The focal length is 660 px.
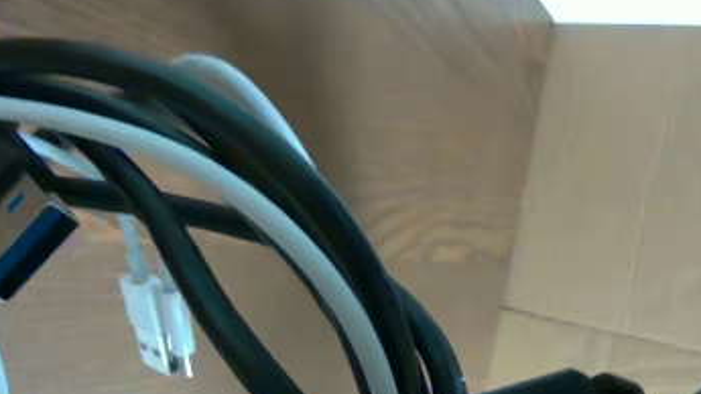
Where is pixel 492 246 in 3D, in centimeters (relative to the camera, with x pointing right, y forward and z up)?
(18.9, 85.7, -6.6)

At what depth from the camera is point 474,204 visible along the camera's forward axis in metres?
0.78

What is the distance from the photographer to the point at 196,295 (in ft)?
0.29

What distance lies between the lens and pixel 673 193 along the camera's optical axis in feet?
2.69

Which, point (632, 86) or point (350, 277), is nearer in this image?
point (350, 277)

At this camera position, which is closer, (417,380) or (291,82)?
(417,380)

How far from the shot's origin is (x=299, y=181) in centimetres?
8.6

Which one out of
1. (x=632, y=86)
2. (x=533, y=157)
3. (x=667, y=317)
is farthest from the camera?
(x=533, y=157)

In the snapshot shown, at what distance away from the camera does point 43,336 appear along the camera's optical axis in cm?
32.8

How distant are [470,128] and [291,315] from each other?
0.34m

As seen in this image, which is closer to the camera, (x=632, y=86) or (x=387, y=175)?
(x=387, y=175)

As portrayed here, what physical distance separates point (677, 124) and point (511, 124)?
21.8 centimetres

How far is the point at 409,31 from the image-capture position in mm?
591

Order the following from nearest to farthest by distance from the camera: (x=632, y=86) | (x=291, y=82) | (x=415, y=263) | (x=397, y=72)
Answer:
(x=291, y=82) → (x=397, y=72) → (x=415, y=263) → (x=632, y=86)

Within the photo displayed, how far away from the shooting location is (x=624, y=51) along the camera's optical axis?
2.875 ft

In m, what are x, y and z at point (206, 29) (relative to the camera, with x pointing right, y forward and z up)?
(-0.080, 0.392, 0.093)

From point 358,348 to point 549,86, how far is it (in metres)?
0.90

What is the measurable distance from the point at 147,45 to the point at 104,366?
17.0 centimetres

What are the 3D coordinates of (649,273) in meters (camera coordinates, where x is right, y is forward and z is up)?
(0.393, 0.827, -0.099)

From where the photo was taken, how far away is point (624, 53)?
0.88 metres

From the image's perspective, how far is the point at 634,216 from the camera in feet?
2.77

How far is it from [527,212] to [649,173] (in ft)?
0.57
